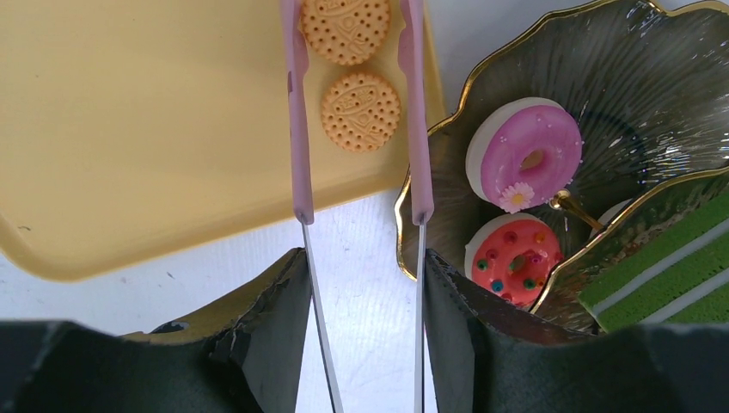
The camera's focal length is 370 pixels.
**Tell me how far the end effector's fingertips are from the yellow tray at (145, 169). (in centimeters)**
roughly 17.8 cm

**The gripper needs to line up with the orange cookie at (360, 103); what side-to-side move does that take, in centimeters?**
left: 0.4 cm

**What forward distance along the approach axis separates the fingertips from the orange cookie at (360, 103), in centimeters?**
roughly 11.0 cm

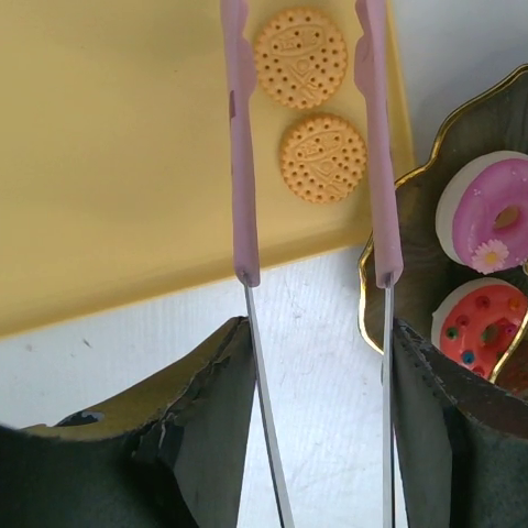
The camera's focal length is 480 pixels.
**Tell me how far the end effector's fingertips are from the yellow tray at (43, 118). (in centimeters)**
roughly 20.5 cm

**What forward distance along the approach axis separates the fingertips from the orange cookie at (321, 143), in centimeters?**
roughly 13.9 cm

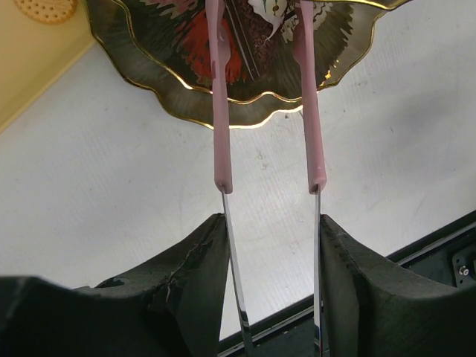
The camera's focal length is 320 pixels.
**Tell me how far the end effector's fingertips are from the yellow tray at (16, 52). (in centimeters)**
roughly 29.6 cm

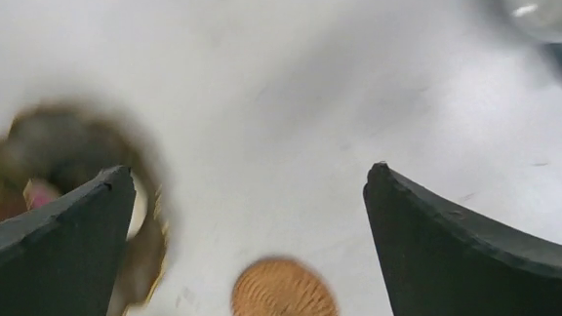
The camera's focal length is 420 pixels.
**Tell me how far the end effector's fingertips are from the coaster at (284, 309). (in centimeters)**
roughly 31.2 cm

